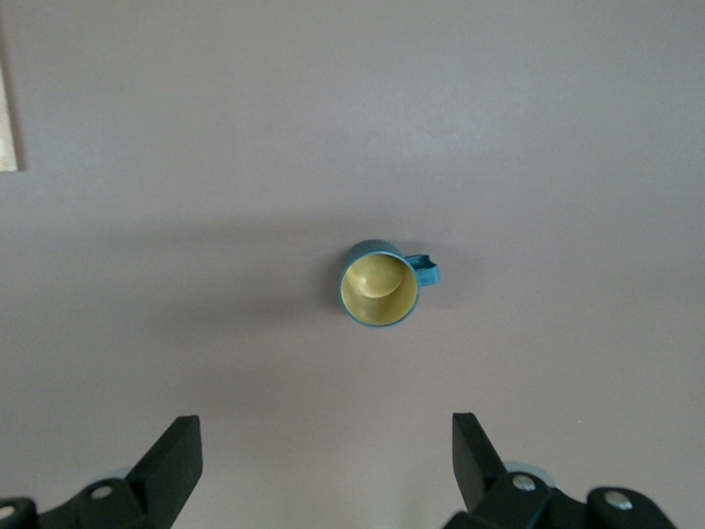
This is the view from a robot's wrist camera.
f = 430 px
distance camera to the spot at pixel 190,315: 544 mm
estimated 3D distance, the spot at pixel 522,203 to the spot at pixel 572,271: 110 mm
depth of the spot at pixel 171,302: 541 mm
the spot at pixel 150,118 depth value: 492 mm
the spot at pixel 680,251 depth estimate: 527 mm
